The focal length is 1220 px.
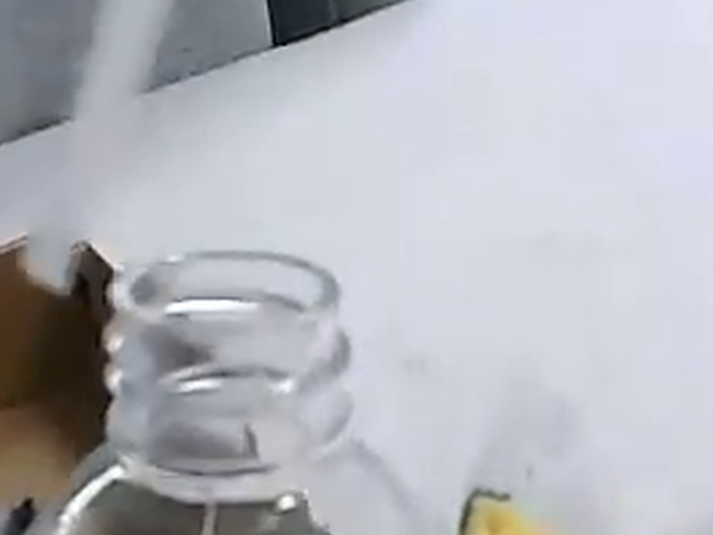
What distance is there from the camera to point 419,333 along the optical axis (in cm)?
37.8

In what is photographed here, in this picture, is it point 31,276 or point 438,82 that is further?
point 438,82

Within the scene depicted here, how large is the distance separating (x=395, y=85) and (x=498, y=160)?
76 mm

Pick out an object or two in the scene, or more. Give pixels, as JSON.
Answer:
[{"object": "open bottle", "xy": [220, 344]}]

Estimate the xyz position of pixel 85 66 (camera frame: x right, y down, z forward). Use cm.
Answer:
(-11.2, -8.4, 49.7)

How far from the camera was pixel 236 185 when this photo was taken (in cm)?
45.4

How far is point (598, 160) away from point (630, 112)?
3.9cm

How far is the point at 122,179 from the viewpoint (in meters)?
0.462

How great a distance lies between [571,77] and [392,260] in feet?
0.468

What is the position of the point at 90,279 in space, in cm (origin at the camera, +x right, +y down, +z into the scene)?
(-7.6, 0.3, 34.2)

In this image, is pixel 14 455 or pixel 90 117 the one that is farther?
pixel 90 117

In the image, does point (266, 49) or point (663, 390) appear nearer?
point (663, 390)

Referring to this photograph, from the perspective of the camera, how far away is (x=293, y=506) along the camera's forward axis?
4.01 inches

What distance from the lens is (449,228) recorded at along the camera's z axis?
0.424 m

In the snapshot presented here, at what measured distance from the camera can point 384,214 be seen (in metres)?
0.434

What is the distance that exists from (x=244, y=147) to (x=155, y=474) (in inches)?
15.11

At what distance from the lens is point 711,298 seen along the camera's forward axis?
38.6 cm

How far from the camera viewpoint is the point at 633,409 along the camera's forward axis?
1.141 feet
